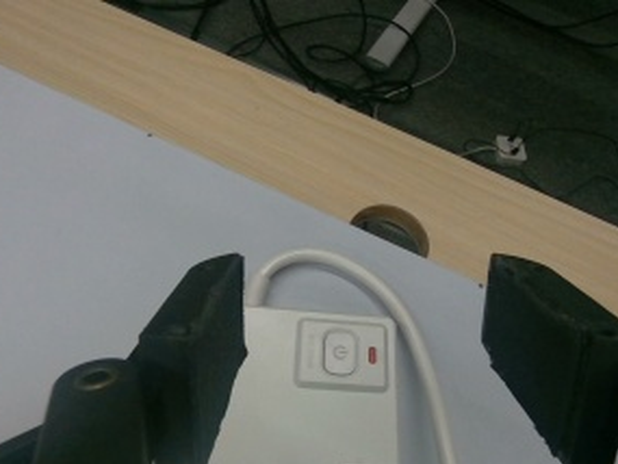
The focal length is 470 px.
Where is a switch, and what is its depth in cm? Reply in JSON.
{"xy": [341, 352], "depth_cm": 19.5}
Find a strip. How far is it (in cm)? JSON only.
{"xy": [330, 445], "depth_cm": 17.9}
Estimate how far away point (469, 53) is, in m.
1.360
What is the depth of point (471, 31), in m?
1.411
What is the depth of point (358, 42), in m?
1.327
